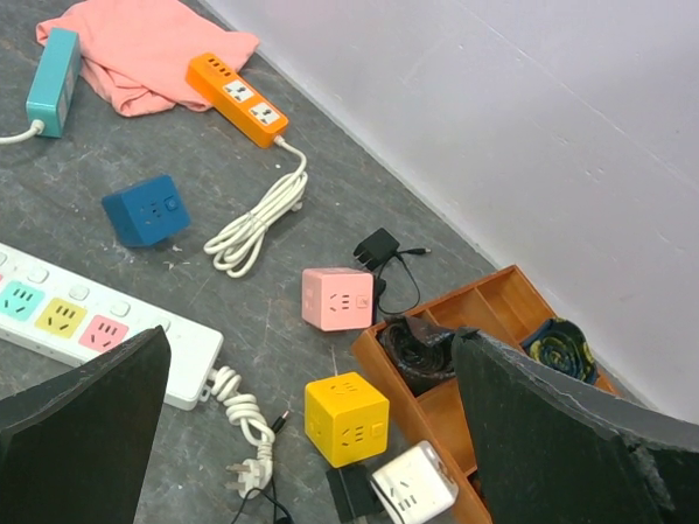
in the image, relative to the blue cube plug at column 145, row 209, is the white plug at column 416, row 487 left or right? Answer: right
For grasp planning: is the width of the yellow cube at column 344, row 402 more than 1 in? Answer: yes
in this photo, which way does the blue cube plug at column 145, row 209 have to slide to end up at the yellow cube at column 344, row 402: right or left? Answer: right
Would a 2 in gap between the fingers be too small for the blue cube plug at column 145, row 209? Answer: yes
